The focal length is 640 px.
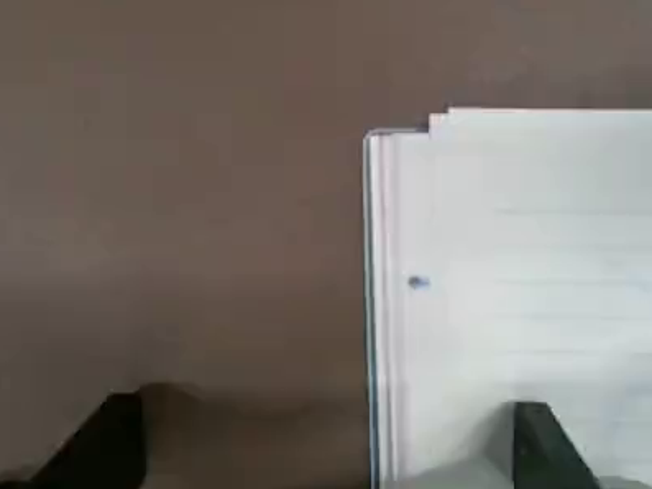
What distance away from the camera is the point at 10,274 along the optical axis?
0.157m

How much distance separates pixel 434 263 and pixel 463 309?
1.2 centimetres

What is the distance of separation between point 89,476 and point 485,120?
0.106 meters

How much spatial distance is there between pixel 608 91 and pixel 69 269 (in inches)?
5.24

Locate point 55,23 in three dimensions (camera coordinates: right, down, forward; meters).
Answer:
(-0.064, -0.053, 0.152)

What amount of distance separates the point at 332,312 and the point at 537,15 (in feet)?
0.276

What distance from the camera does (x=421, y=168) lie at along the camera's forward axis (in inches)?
5.60

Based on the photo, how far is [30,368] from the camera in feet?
0.517

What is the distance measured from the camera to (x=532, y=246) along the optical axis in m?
0.141

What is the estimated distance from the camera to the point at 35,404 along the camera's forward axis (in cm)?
15.8

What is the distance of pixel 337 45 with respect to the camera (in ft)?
0.480

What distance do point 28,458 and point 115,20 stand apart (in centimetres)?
10.6

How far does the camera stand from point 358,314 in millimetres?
149

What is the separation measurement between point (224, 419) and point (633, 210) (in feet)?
0.345

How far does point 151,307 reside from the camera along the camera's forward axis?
154mm

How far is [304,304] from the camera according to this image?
0.494 feet

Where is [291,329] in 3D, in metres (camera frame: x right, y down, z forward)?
(-0.008, 0.020, 0.151)

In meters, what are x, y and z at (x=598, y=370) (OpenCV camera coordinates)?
(0.061, 0.028, 0.141)
